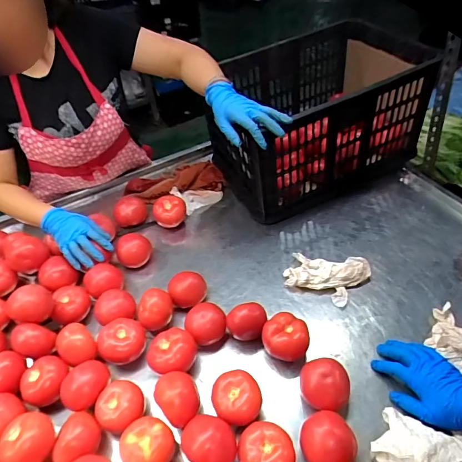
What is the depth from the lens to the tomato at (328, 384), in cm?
61.3
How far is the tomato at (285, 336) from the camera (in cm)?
66.8
